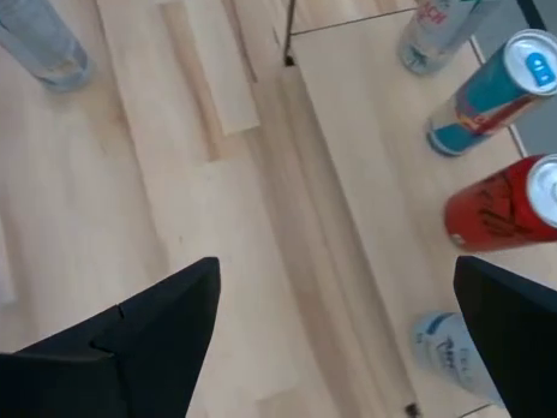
Which side of the blue can at pixel (522,76) is its near side to the gripper, right or left, as the camera sees it?
Answer: Left.
In the camera image, which side of the white can at pixel (445,352), right or left, is the one nearer the gripper?
Answer: Left.
Spin the picture a full turn in its own plane. Which side of the red can at pixel (533,202) is the white can at pixel (445,352) on then, right or left?
Answer: Left.
For someone facing the lens head-on, which arm, right or left, could reach the red can at pixel (533,202) without crossing their body?
Answer: Left.
